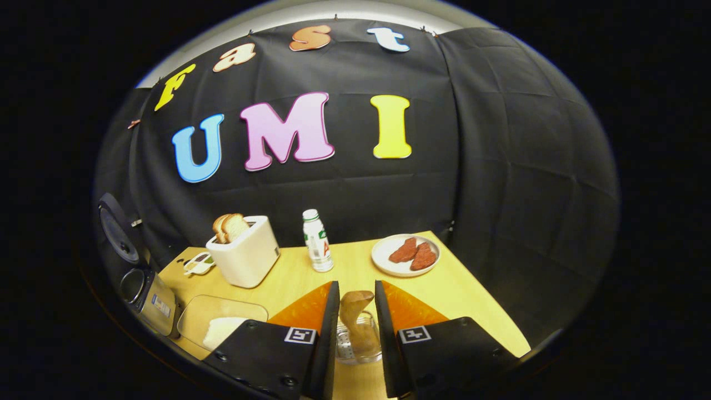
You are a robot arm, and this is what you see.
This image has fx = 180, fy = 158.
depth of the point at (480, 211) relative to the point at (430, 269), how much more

10.4 inches

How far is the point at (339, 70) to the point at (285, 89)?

9.3 inches

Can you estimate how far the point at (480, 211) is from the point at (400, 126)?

22.0 inches

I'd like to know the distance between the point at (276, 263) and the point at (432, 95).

39.3 inches

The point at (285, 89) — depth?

20.1 inches

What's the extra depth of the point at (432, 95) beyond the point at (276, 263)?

4.3 inches

